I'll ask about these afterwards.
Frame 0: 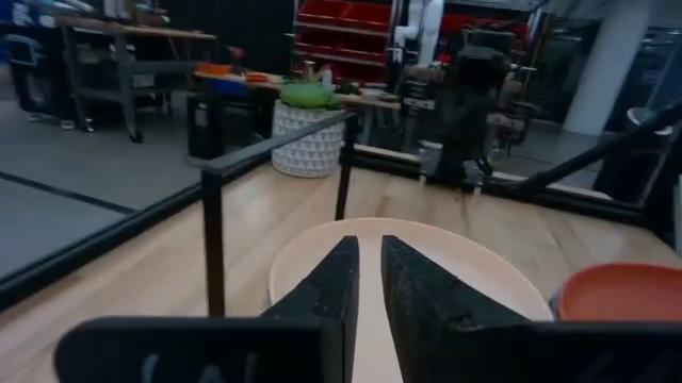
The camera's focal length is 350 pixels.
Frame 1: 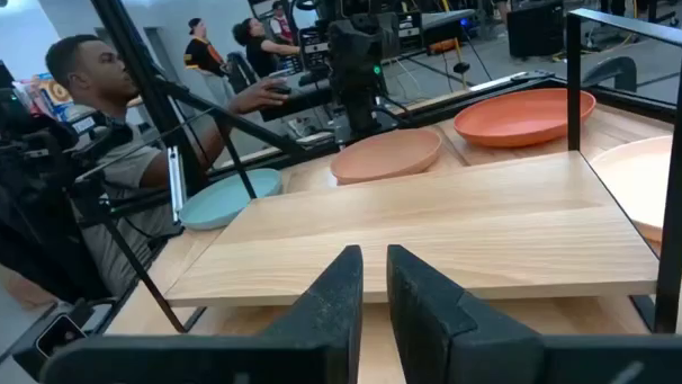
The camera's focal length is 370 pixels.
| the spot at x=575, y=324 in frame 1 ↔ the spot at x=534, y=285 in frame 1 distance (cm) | 5.7 |
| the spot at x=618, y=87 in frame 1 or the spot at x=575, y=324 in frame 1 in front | spot at x=575, y=324 in frame 1 |
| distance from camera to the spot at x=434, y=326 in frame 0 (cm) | 6.2 |
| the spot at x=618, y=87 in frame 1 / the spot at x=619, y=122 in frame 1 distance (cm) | 13.9 |
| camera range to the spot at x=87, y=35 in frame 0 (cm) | 307.3 |
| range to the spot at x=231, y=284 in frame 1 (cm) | 33.6 |
